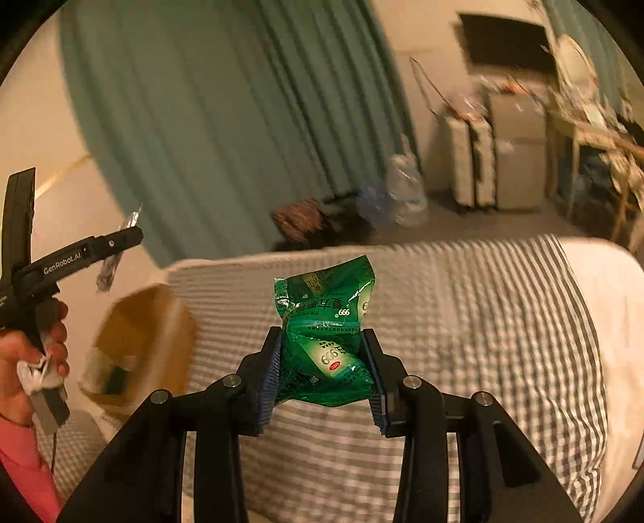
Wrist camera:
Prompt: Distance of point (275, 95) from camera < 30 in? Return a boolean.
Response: false

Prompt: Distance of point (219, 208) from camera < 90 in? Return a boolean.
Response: true

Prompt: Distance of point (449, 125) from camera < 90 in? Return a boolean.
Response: true

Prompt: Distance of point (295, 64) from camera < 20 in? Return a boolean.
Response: false

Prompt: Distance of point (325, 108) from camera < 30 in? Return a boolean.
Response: false

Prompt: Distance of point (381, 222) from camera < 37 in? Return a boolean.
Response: false

